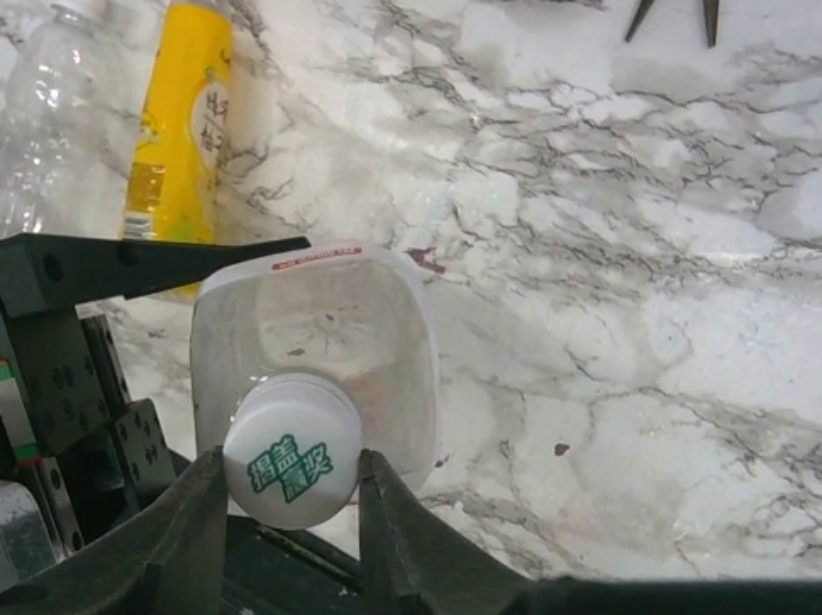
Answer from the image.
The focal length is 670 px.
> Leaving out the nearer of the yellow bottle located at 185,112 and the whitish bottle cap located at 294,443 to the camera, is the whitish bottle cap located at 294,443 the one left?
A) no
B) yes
A) no
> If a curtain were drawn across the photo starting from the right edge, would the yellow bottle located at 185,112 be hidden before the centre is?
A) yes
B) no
B) no
